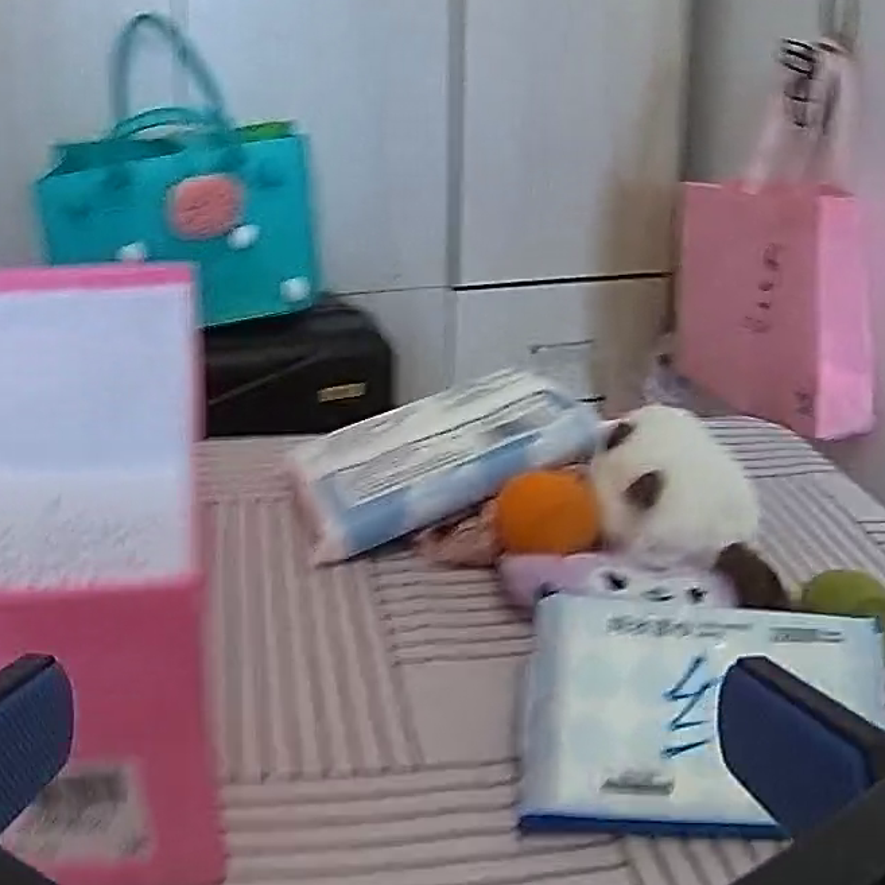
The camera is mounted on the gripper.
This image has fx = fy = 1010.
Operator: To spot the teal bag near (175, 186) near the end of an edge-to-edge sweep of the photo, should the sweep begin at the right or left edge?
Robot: right
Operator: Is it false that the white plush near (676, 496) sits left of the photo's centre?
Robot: yes
